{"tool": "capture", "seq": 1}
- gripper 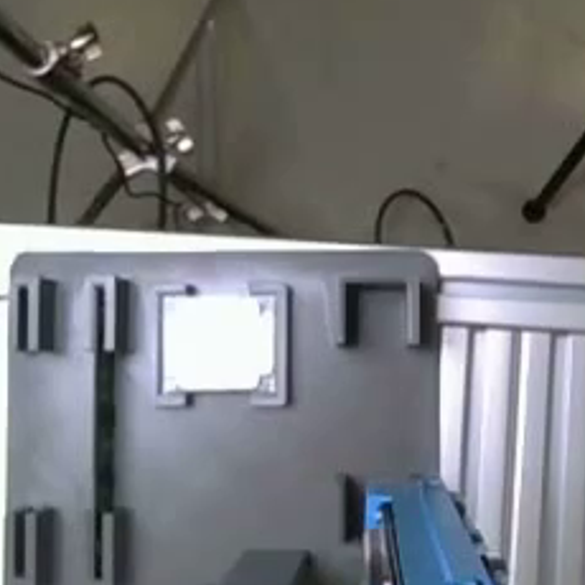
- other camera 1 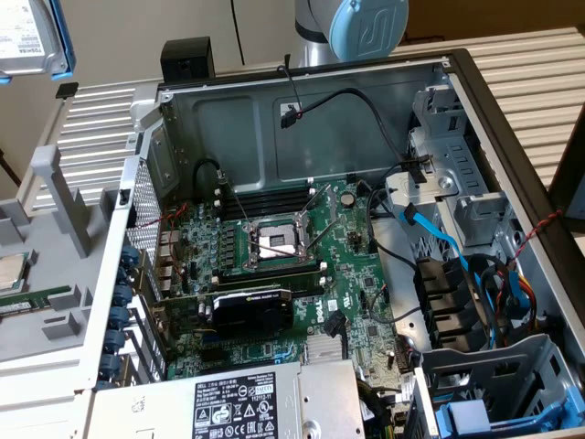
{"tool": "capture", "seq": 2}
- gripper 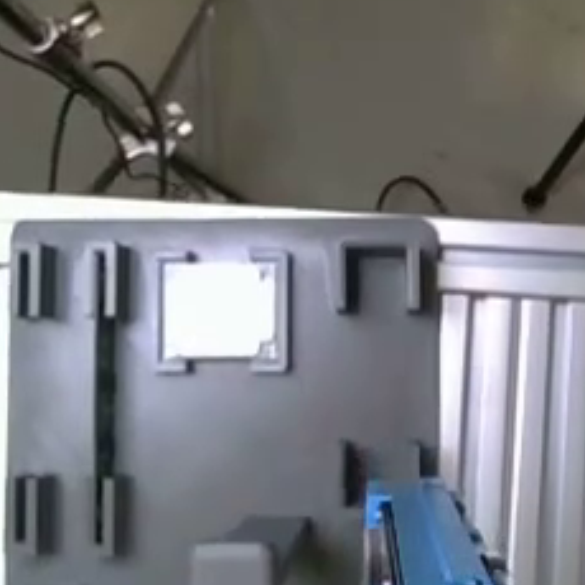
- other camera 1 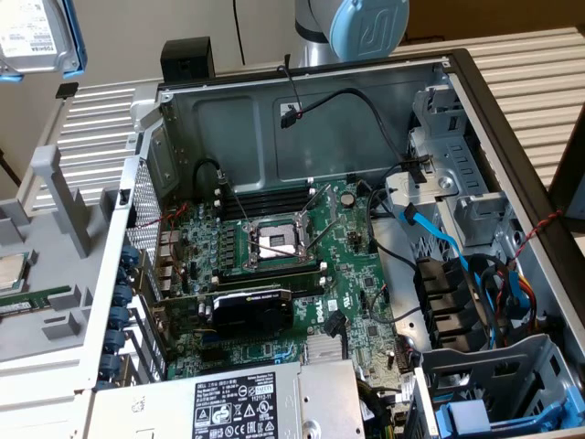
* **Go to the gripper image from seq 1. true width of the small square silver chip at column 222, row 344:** 5.4cm
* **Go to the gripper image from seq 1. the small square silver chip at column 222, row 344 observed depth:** 46.8cm
